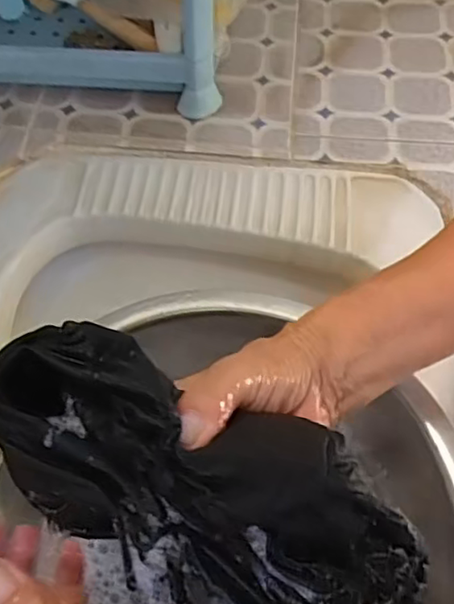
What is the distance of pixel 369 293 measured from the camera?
35.4cm

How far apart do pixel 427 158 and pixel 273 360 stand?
44.1 centimetres

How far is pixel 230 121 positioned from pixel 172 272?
0.626 feet

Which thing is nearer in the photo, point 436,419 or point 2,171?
point 436,419

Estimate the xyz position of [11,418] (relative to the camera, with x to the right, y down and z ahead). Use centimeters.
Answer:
(-9.4, 5.1, 27.0)

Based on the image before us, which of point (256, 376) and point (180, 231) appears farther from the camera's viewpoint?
point (180, 231)

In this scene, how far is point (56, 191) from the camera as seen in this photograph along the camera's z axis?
67.5 centimetres

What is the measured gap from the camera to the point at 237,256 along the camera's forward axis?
0.678 metres

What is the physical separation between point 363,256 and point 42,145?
1.265 ft

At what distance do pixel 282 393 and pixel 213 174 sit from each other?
1.313ft

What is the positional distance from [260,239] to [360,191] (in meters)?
0.124

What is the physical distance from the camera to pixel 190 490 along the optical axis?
26.4 cm

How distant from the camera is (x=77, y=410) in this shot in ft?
0.918

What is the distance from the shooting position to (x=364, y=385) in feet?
1.179

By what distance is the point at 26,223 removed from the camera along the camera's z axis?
655 millimetres

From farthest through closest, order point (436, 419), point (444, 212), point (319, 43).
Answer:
point (319, 43), point (444, 212), point (436, 419)

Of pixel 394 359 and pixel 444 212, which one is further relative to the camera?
pixel 444 212

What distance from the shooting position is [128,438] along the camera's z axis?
0.875 ft

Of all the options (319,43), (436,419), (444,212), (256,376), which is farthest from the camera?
(319,43)

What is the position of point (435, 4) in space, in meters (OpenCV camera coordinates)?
(0.281, -0.402, 0.822)

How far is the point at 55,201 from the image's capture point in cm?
66.9

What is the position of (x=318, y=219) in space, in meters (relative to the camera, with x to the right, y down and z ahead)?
(0.095, -0.086, 0.647)

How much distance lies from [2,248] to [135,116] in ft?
0.734
